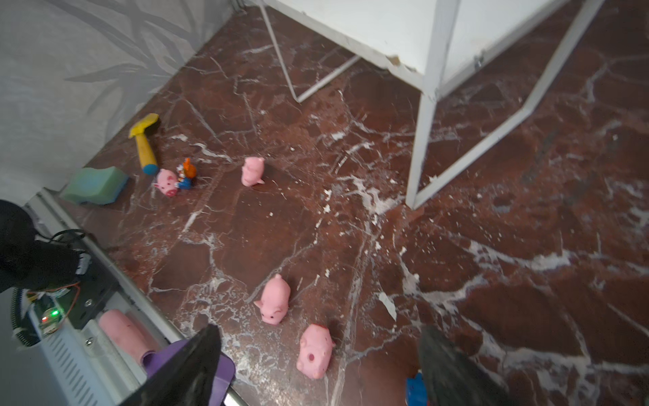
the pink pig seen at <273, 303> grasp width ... 33 mm.
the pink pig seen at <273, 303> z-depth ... 250 mm.
